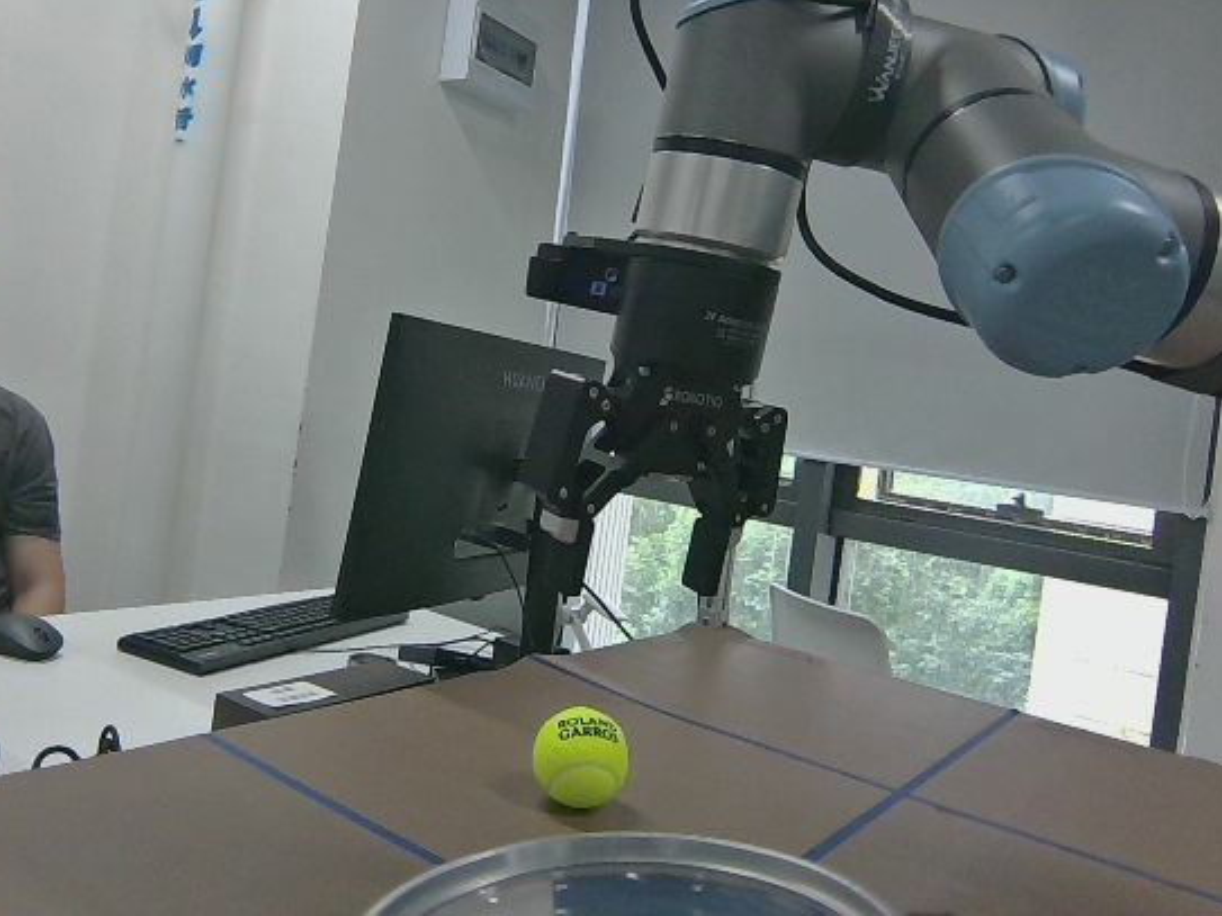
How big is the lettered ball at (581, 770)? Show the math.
Actual size ≈ 6.6 cm
Endpoints: (581, 707), (581, 806)
Apparent size = 806 - 707 = 99 px
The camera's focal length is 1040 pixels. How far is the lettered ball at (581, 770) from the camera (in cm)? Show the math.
Distance = focal length · actual size / apparent size = 1040 · 6.6 / 99 = 69.3 cm
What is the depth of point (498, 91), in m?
2.805
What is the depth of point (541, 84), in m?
3.017
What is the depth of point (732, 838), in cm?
72.8
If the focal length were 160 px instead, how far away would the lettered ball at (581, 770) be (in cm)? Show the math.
Distance = focal length · actual size / apparent size = 160 · 6.6 / 99 = 10.7 cm
